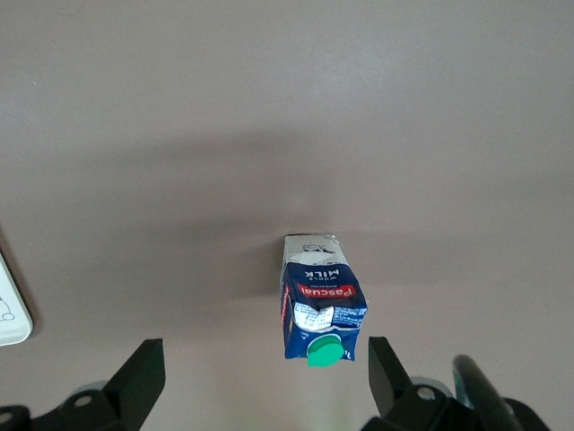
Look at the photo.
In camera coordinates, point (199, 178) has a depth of 467 mm.
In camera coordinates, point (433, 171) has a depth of 462 mm.
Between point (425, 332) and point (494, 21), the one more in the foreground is point (494, 21).
